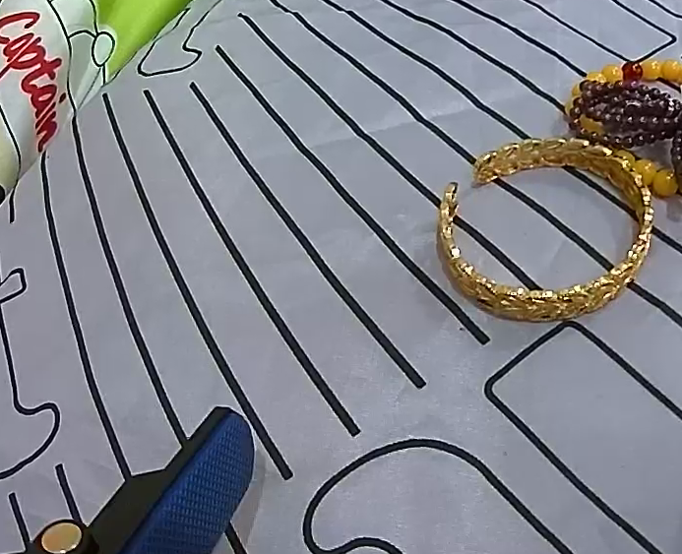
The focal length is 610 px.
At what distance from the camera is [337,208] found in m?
0.18

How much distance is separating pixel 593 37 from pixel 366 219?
0.383 ft

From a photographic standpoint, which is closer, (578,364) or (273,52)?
(578,364)

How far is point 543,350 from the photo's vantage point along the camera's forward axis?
0.13m

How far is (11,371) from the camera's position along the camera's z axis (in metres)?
0.17

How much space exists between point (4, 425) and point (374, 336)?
11.6cm

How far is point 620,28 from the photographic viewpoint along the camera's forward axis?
0.20 meters

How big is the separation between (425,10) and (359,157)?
9.5 centimetres

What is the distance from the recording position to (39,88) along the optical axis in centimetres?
26.4

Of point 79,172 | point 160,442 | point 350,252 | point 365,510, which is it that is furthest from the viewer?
point 79,172

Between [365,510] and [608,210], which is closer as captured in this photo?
[365,510]

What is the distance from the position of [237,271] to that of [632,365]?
109mm

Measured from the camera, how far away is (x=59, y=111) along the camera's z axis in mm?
284

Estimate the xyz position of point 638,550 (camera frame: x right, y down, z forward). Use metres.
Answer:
(0.054, 0.054, 0.098)

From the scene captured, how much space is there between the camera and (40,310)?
18.4cm

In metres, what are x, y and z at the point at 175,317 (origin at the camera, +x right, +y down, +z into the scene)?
(-0.047, 0.012, 0.168)

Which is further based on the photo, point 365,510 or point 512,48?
point 512,48

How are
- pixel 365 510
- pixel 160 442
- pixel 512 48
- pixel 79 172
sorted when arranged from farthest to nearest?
pixel 79 172
pixel 512 48
pixel 160 442
pixel 365 510

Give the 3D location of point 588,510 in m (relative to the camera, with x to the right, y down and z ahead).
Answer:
(0.046, 0.048, 0.107)

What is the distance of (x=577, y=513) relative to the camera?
0.11m

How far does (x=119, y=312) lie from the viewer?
0.574 feet

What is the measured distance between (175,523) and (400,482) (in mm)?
50

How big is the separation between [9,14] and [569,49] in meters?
0.27
